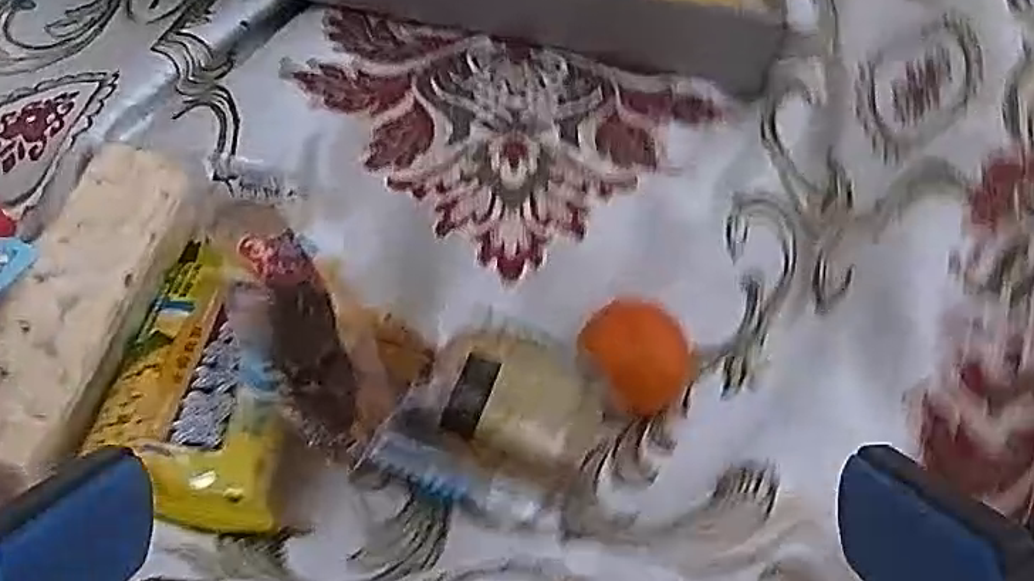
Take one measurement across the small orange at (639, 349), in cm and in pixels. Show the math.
Actual size ~ 3.7 cm
Edges: (606, 304), (676, 399)
Apparent size = sqrt((676 - 606)**2 + (399 - 304)**2) = 118 px
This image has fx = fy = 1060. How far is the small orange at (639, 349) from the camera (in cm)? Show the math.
Depth = focal length * actual size / apparent size = 1060 * 3.7 / 118 = 33.2 cm
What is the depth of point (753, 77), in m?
0.425
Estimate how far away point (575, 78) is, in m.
0.415
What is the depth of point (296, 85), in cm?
39.5
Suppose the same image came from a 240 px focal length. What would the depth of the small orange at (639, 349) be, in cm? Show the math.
Depth = focal length * actual size / apparent size = 240 * 3.7 / 118 = 7.5 cm
